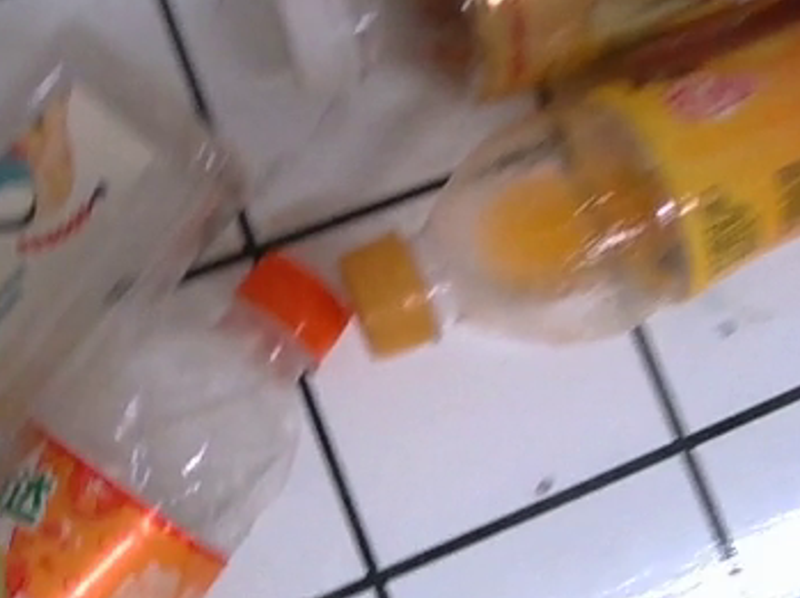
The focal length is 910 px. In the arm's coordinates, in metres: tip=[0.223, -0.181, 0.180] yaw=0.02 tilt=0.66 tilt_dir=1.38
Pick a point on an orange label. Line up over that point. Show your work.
Orange label: pixel (104, 580)
Where the gripper would land: (341, 447)
Error right in the image ≈ -0.055 m
Error up in the image ≈ -0.025 m
Image right, in the arm's axes = (cos(yaw), sin(yaw)) = (cos(0.02), sin(0.02)) = (1.000, 0.020)
Image up, in the arm's axes = (-sin(yaw), cos(yaw)) = (-0.020, 1.000)
Move = error right * image right + error up * image up = -0.055 * (1.000, 0.020) + (-0.025) * (-0.020, 1.000) = (-0.054, -0.026) m
Target = tip + move = (0.223, -0.181) + (-0.054, -0.026) = (0.169, -0.207) m
Length of the move = sqrt((-0.054)^2 + (-0.026)^2) = 0.060 m
Lined up before the move (within 0.02 m)? 0.060 >= 0.02, so no
